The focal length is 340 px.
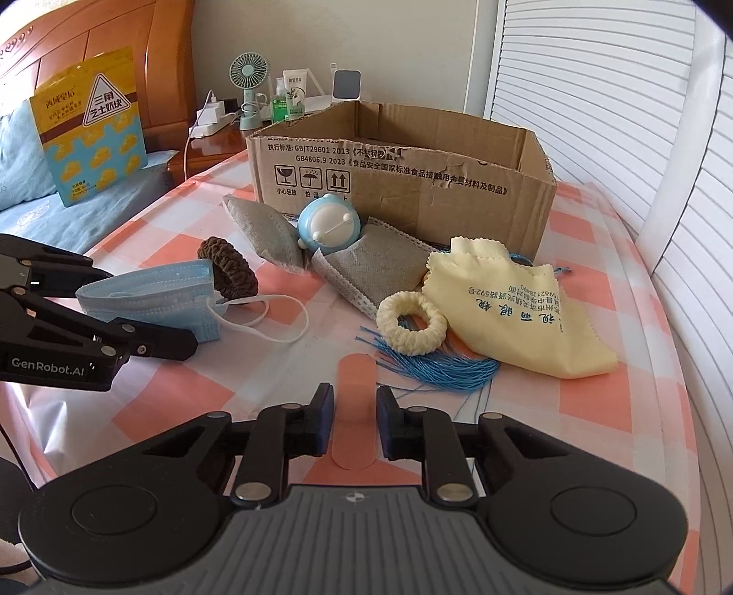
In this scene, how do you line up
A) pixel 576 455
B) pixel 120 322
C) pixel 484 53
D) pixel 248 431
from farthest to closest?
pixel 484 53, pixel 120 322, pixel 248 431, pixel 576 455

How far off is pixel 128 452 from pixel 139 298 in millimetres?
108

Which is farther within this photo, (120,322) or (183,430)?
(120,322)

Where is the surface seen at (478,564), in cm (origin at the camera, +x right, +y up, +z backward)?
(1.9, -4.0, -4.1)

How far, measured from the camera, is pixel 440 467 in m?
0.070

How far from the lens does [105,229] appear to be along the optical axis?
1.556ft

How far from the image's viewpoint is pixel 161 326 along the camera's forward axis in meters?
0.159

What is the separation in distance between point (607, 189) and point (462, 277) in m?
0.421

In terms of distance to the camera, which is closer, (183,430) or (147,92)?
(183,430)

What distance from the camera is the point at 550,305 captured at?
19.1cm

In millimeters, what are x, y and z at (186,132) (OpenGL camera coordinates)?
(-436, 461, -705)

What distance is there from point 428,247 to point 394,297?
2.95 inches

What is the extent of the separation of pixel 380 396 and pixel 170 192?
14.74 inches

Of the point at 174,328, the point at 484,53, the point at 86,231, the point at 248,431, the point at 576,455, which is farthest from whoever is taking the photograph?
the point at 484,53

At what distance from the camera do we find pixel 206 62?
74.3 cm

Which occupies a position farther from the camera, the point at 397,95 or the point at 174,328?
the point at 397,95

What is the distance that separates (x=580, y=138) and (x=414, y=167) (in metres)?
0.475

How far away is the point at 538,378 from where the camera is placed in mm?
175

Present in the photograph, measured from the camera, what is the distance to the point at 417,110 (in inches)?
15.69

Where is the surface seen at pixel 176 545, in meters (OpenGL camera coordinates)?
(-0.030, -0.039, -0.042)

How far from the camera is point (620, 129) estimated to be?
13.49 inches

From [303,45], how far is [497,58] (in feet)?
1.805

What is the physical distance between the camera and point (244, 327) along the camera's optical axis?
0.653 feet
